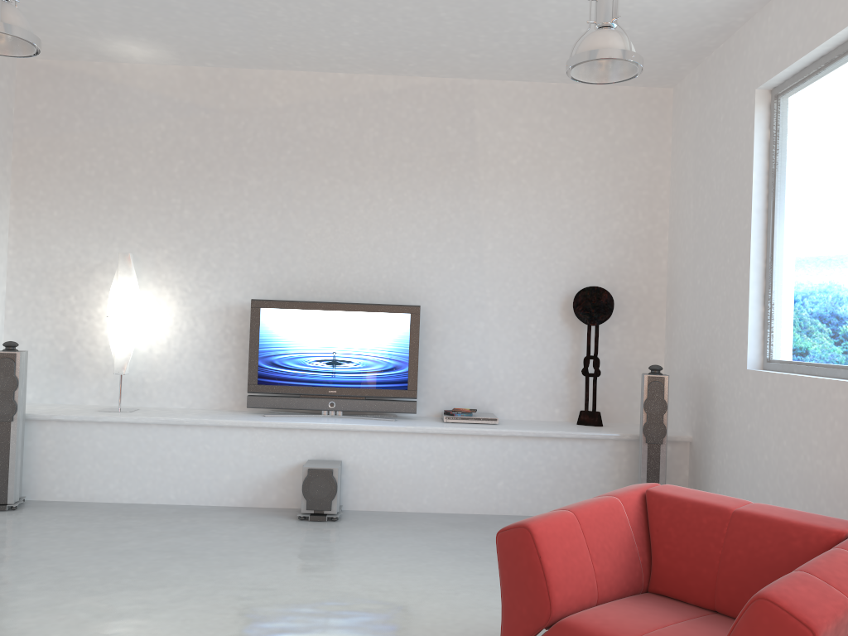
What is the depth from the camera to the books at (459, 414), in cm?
590.7
